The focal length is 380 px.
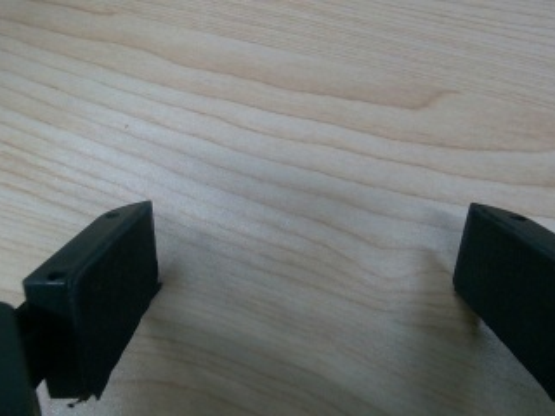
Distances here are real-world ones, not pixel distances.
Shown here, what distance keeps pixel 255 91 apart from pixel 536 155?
0.310 ft

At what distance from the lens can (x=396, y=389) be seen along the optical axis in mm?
90

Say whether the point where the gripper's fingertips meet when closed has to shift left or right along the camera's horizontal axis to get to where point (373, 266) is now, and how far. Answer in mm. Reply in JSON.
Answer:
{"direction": "right", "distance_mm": 20}

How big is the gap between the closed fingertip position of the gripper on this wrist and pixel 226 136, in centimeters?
3.9

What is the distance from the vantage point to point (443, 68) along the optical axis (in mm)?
139

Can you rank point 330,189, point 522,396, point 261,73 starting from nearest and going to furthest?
1. point 522,396
2. point 330,189
3. point 261,73

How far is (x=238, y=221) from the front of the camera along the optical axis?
110 mm

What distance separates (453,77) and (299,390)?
11.8cm

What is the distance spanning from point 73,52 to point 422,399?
162 mm

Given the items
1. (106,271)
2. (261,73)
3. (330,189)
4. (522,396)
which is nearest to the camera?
(106,271)

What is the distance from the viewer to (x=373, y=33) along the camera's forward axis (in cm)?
14.7

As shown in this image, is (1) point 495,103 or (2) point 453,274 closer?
(2) point 453,274

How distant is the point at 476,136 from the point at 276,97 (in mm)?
68

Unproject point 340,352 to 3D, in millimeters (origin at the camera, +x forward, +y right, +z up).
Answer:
(94, 16, -36)

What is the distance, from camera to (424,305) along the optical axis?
3.91 inches

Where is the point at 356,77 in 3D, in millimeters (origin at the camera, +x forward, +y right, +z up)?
(137, 28, 47)

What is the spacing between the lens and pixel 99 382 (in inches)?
2.57

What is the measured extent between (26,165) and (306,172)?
0.292 ft

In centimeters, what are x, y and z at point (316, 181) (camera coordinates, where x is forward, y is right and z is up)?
(11.6, 1.2, 0.8)

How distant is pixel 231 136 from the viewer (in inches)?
4.88

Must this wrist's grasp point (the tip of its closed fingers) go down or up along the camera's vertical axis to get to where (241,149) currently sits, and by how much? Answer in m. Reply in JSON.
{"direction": "up", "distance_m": 0.025}

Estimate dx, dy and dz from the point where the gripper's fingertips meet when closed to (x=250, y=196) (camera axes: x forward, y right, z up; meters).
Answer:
(0.001, -0.014, 0.010)

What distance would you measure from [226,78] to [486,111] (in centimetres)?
9.1

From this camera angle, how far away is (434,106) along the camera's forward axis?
0.130 metres

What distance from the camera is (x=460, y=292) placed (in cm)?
9.9

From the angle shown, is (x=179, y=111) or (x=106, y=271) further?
(x=179, y=111)
